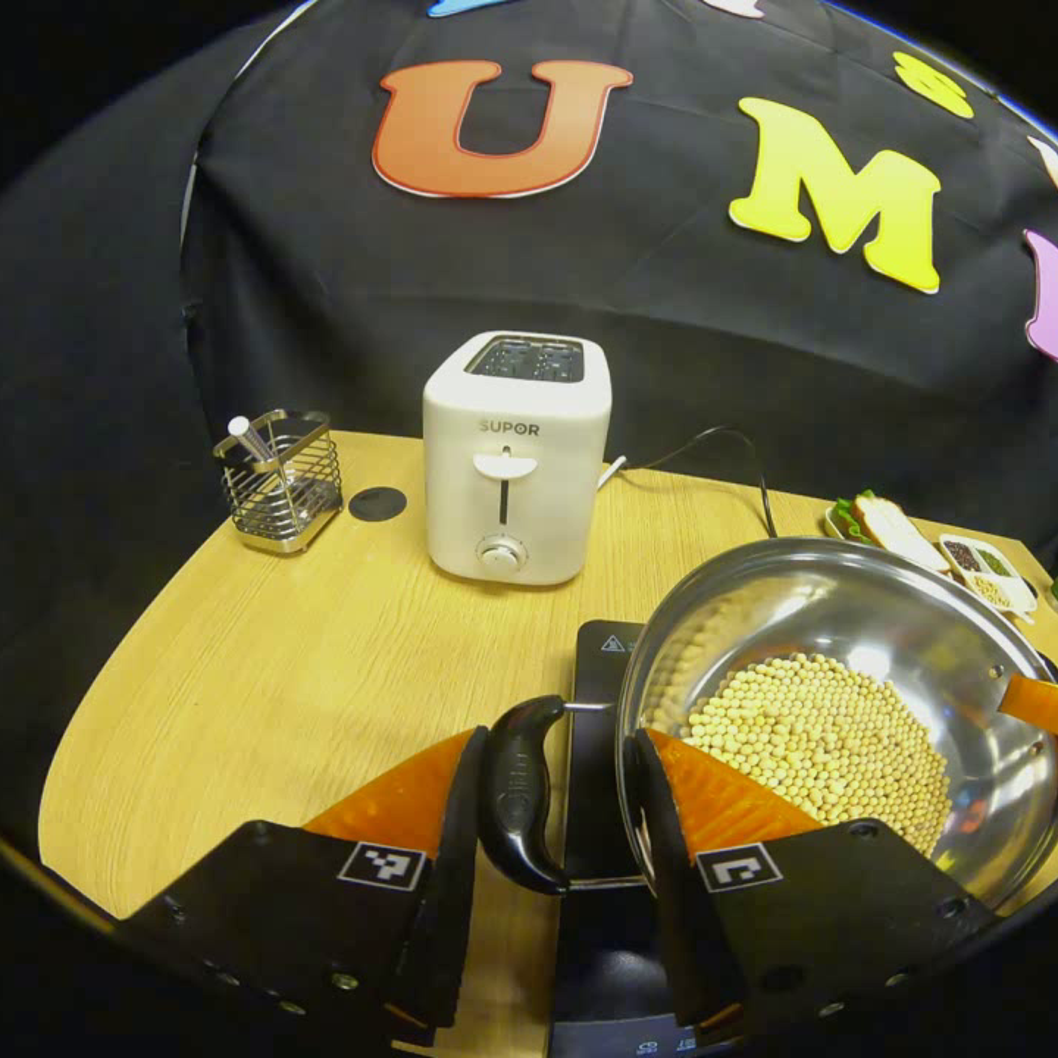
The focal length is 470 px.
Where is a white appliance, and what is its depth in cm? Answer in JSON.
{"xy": [516, 394], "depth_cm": 25.6}
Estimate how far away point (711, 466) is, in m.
0.592
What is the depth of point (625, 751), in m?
0.122
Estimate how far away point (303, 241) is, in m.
0.398
